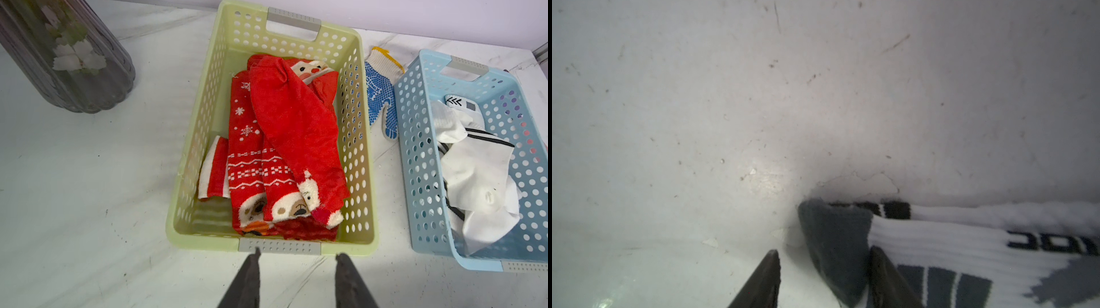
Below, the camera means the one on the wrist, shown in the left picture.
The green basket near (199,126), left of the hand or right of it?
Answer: Left
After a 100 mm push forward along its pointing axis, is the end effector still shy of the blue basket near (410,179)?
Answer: Yes
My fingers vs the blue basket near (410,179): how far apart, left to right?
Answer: Right: 166 mm
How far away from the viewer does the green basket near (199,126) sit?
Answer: 274 mm
